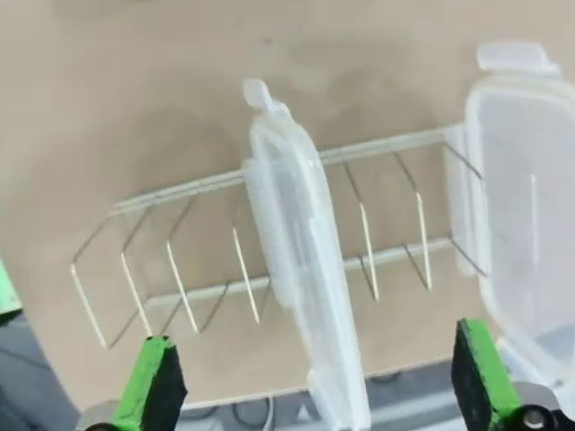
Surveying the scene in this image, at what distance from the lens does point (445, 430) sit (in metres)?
1.474

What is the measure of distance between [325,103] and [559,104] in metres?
0.175

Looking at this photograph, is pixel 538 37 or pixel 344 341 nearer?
pixel 344 341

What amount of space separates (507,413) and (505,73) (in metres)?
0.230

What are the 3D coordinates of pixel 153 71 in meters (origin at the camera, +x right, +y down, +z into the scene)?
(-0.101, -0.108, 0.345)

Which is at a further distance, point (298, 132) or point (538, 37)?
point (538, 37)

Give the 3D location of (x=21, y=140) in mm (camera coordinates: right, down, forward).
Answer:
(-225, -64, 365)

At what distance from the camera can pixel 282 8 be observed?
32.7cm

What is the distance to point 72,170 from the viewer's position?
0.374 meters

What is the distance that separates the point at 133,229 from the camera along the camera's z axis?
0.385 metres

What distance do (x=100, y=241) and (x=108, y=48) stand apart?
160mm

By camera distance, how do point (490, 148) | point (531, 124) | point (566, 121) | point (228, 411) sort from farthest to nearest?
point (228, 411)
point (490, 148)
point (531, 124)
point (566, 121)

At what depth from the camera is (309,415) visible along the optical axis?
152.3 centimetres

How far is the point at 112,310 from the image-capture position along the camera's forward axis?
0.415m

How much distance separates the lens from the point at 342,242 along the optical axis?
386mm

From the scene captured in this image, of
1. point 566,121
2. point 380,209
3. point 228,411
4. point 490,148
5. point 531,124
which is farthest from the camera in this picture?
point 228,411

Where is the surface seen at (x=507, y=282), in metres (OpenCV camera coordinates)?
(0.160, 0.049, 0.326)

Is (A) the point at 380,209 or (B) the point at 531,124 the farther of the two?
(A) the point at 380,209

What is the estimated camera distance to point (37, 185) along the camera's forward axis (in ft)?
1.242

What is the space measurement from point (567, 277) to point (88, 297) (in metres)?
0.382

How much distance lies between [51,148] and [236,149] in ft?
0.516

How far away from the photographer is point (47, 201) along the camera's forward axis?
38.3 centimetres

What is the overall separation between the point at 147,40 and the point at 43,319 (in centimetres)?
28.1
